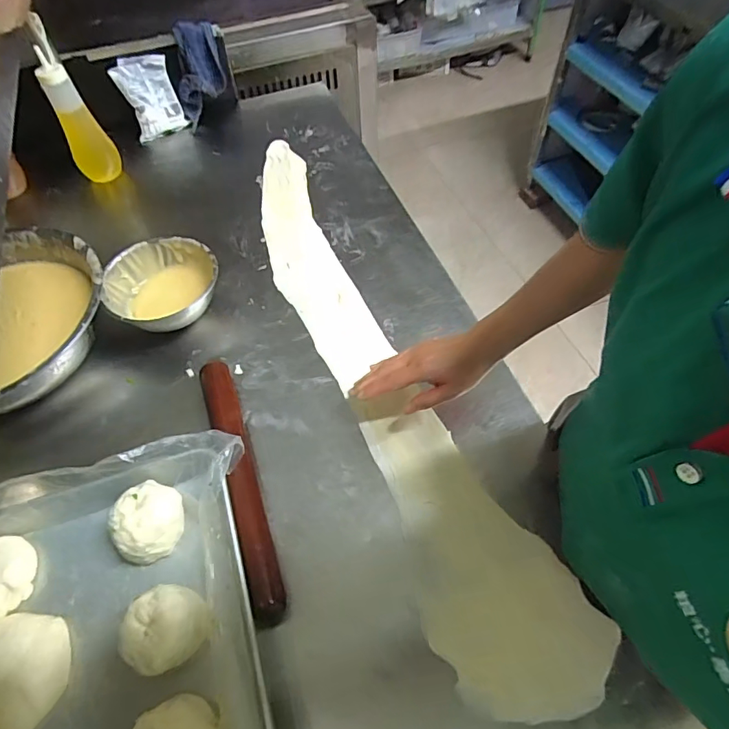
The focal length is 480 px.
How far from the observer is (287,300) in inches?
29.14

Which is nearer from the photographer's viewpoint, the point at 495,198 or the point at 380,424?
the point at 380,424

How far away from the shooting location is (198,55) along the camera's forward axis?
37.41 inches

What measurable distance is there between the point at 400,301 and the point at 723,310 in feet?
1.78

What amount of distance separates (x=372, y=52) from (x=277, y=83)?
0.814 ft

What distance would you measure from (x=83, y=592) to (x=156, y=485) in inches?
5.24

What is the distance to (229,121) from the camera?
1.03 m

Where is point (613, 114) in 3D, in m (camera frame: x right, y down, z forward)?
(0.850, -0.852, 1.649)

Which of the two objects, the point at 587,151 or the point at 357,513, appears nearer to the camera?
the point at 357,513

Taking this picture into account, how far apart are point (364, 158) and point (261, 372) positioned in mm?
508

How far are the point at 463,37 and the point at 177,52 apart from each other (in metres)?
1.99

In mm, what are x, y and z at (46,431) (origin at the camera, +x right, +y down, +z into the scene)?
(-456, 96, 675)

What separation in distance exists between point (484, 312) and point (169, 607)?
1449 mm

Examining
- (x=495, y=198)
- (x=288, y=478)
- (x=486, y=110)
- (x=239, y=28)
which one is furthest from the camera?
(x=486, y=110)

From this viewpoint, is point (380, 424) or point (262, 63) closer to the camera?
point (380, 424)

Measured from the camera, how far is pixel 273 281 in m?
0.77

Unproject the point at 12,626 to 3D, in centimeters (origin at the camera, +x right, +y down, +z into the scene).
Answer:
(-35.9, 26.7, 47.9)

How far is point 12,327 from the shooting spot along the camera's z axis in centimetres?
67.2

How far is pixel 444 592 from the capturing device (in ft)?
1.64

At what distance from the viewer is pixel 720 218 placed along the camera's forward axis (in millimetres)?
227

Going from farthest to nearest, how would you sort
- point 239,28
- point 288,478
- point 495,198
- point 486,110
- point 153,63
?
1. point 486,110
2. point 495,198
3. point 239,28
4. point 153,63
5. point 288,478

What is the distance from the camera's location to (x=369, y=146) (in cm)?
139.2

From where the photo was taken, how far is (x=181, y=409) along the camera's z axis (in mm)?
643
